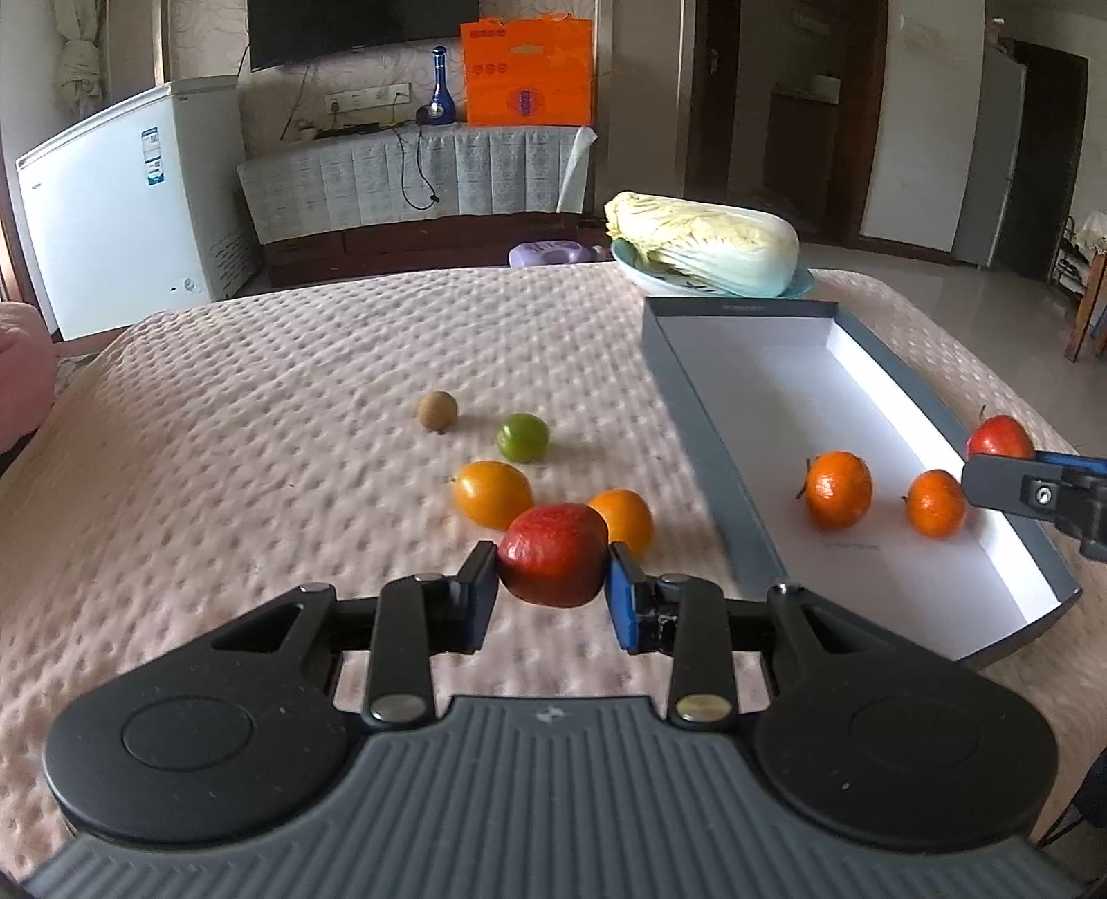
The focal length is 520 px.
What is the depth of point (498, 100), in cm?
140.8
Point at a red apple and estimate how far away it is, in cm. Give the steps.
Position in the image: (555, 548)
Endpoints: (553, 505), (553, 606)
Size in pixels = 606 − 505 = 101 px
Actual size ≈ 3.0 cm
Depth = focal length × actual size / size in pixels = 520 × 3.0 / 101 = 15.4 cm
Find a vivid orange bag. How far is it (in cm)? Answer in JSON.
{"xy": [528, 70], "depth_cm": 133.0}
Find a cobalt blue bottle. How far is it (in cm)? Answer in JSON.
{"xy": [440, 110], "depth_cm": 158.6}
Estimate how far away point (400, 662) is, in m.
0.07
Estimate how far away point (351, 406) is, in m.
0.33
